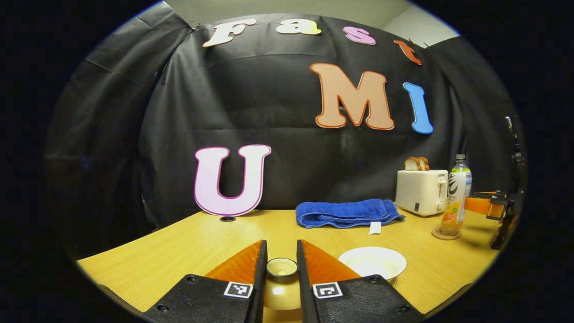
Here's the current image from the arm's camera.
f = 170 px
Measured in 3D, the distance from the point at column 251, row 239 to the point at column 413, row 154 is 31.7 in.
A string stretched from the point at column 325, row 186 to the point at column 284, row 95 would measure 17.9 in.
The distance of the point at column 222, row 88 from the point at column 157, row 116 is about 13.1 in.
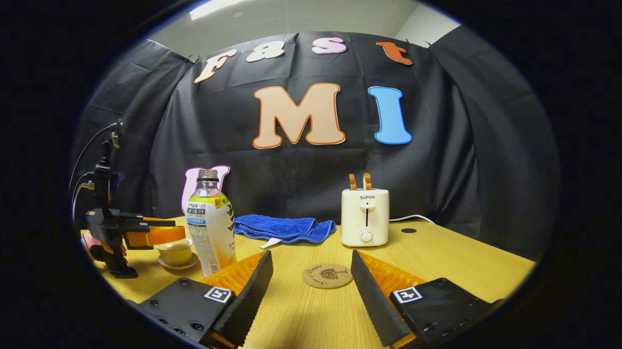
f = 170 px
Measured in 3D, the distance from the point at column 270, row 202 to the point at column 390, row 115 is 27.5 in.
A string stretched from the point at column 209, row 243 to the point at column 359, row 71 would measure 35.6 in.
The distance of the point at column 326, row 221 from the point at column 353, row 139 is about 15.7 in.
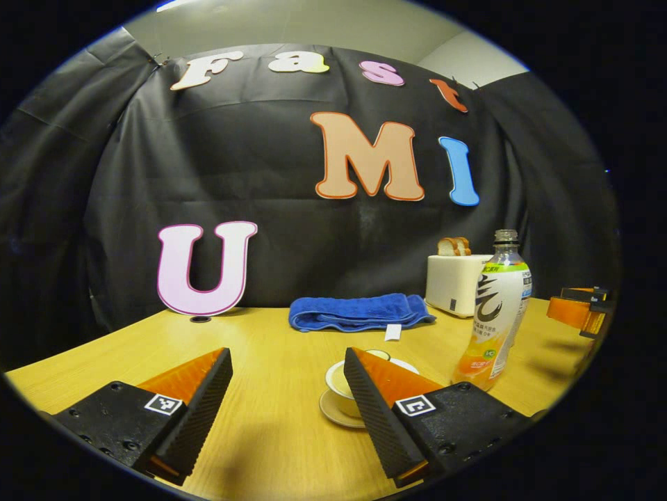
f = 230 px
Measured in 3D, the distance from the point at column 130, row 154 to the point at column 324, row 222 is 28.8 in.
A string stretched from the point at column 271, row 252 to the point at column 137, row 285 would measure 17.8 in.
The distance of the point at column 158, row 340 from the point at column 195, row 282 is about 12.7 in.
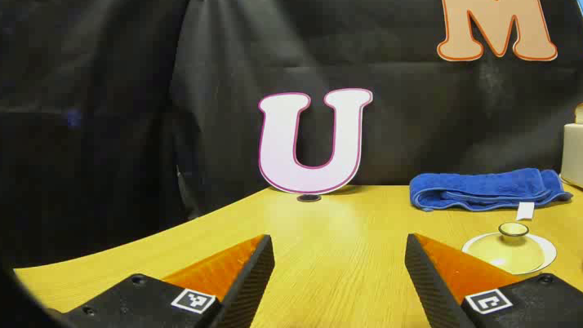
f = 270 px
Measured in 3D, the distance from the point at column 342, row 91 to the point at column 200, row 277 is 25.6 in.
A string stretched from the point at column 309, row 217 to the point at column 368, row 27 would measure 21.6 in.
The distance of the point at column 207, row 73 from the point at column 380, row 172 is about 23.1 in.
